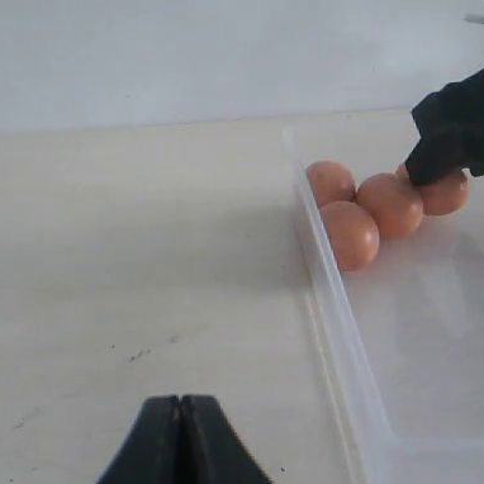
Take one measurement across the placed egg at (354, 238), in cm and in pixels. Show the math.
Physical size ≈ 4.5 cm
Edges: (343, 202), (363, 266)
Size in pixels = √((363 − 343)² + (266 − 202)²) = 67 px
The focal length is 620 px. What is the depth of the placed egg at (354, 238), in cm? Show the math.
Distance = focal length × physical size ÷ size in pixels = 620 × 4.5 ÷ 67 = 41.6 cm
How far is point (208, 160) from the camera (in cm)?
59.1
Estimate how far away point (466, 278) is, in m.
0.419
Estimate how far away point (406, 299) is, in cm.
40.3
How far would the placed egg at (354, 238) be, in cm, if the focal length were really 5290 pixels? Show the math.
Distance = focal length × physical size ÷ size in pixels = 5290 × 4.5 ÷ 67 = 355.3 cm
